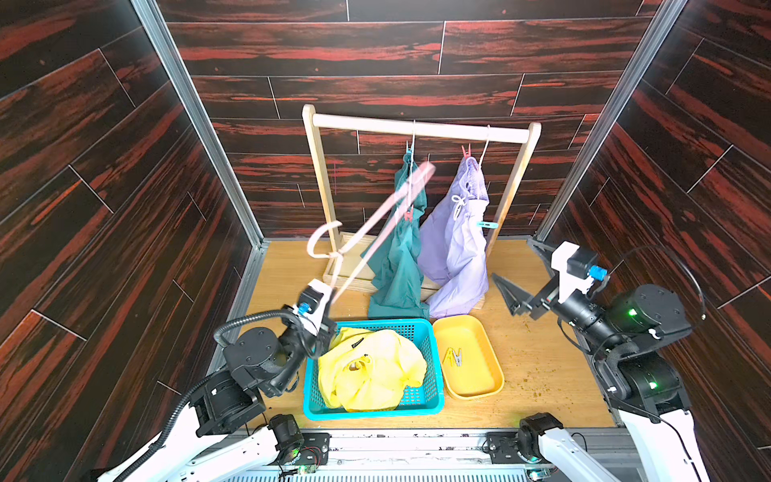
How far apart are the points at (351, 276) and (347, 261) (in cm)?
54.3
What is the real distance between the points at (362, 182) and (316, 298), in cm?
68.7
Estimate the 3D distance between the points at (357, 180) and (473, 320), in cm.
60.3
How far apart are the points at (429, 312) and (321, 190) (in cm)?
49.5
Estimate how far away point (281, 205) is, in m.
1.129
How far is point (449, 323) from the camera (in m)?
0.913
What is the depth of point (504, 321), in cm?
97.9
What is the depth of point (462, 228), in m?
0.742
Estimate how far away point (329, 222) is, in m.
0.952
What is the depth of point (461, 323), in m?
0.913
